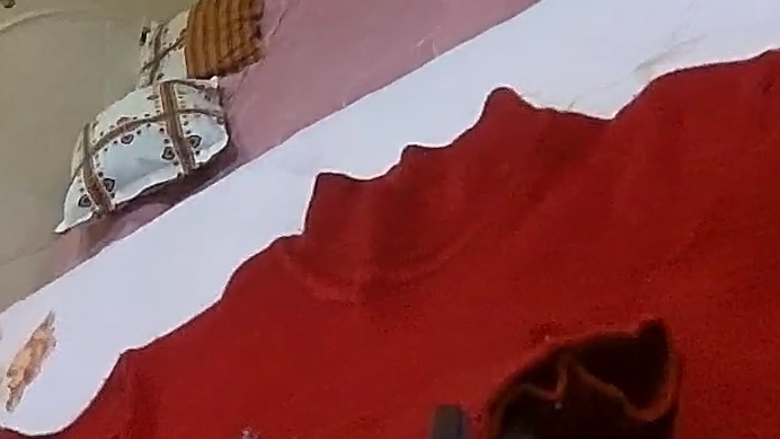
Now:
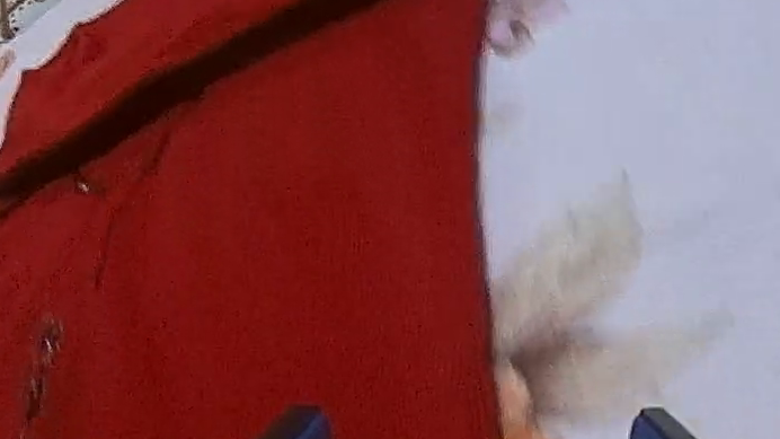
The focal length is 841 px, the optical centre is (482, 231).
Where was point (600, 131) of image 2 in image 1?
out of view
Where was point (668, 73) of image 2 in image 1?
out of view
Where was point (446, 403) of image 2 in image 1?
out of view
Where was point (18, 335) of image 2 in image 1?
out of view
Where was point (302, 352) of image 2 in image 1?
out of view
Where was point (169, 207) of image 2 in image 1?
out of view
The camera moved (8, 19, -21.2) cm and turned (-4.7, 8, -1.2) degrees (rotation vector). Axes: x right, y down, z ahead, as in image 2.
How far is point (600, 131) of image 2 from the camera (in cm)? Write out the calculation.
Same point in image 1: out of view, so can't triangulate
Depth by eye ~ 25.6 cm
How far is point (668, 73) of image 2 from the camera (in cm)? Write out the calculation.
Same point in image 1: out of view, so can't triangulate
Depth by eye ~ 25.7 cm
